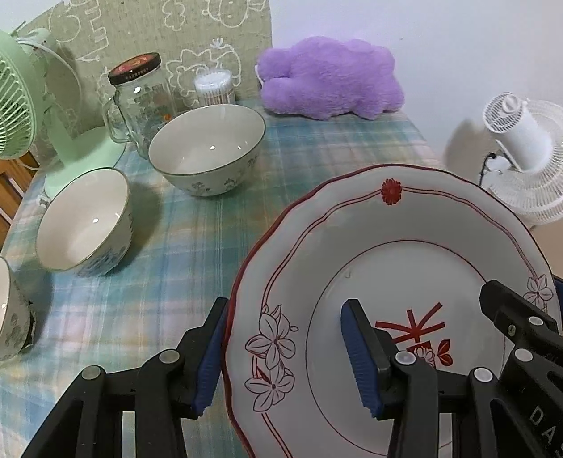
what is distance of the spot seen at (215, 88) to the camera
Use mm.

340

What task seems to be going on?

Handling a plate with the gripper

Distance of pixel (247, 379) from camera < 44 millimetres? (yes/no)

No.

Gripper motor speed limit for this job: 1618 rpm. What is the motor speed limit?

1618 rpm

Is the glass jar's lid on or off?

The lid is on the glass jar.

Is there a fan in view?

Yes, there is a fan in view.

